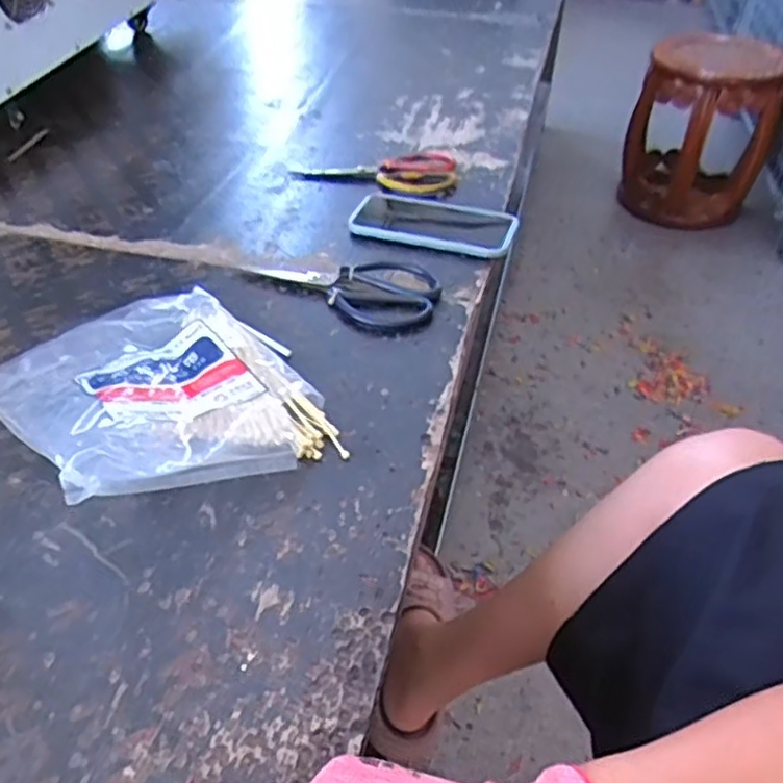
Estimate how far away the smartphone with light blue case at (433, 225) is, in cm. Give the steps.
Endpoints: (352, 212), (514, 238)
Actual size ≈ 17.4 cm
Size in the image = √((514 − 352)² + (238 − 212)²) = 164 px
Focal length ≈ 700 px
Depth = focal length × actual size / size in the image = 700 × 17.4 / 164 = 74.3 cm
